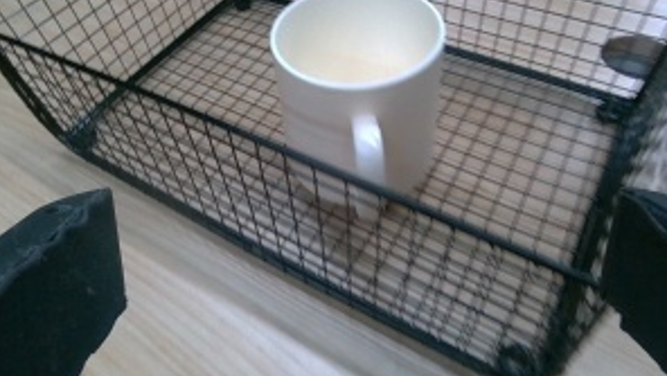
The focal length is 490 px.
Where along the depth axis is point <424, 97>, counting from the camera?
8.9 inches.
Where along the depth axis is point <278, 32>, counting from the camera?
9.3 inches.
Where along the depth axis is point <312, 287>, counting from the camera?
10.1 inches.
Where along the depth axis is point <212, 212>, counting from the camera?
11.4 inches.
